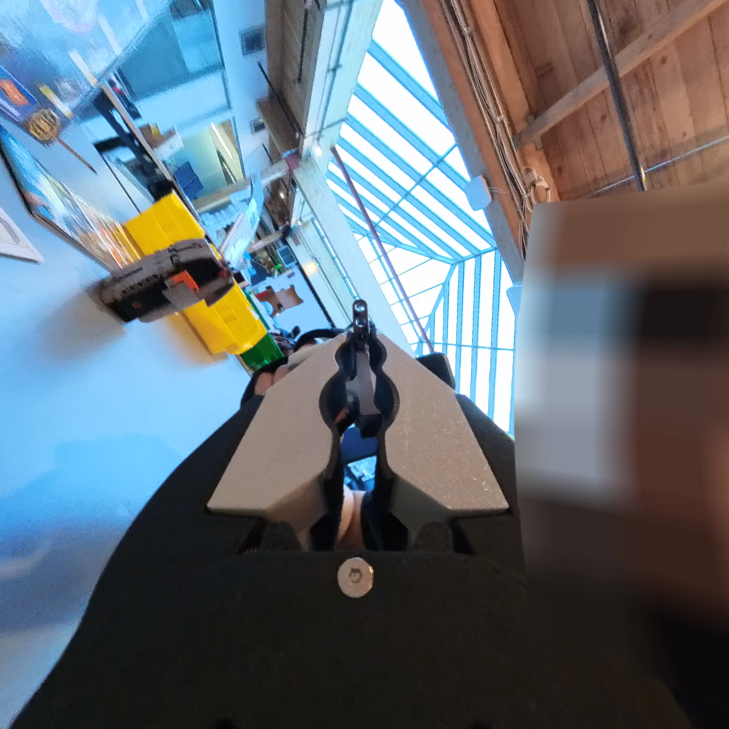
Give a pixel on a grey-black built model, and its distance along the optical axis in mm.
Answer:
(165,284), 311 mm

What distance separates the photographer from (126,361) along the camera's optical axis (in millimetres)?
274

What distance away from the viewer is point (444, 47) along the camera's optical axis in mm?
2253

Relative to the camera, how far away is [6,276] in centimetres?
19.5

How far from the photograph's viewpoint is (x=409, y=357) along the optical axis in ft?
0.372

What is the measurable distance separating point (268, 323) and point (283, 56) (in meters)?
5.685

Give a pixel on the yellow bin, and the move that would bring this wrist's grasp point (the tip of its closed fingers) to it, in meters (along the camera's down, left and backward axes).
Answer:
[221,315], offset (-0.077, 0.267, -0.418)

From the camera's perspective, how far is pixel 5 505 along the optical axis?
122 millimetres

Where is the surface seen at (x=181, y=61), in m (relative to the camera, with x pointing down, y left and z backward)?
(-4.551, 2.750, -4.591)

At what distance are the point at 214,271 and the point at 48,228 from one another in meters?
0.140

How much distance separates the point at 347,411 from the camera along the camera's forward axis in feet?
0.678

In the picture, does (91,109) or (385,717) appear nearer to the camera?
(385,717)

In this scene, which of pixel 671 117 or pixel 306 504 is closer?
pixel 306 504

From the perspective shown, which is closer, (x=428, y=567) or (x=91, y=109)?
(x=428, y=567)

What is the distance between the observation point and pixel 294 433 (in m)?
0.082

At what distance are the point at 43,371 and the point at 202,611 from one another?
0.213 metres

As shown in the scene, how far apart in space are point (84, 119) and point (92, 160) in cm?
495.6

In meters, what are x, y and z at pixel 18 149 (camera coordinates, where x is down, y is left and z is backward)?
(-0.213, 0.343, -0.303)

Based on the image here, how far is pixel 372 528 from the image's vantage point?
28.3 cm
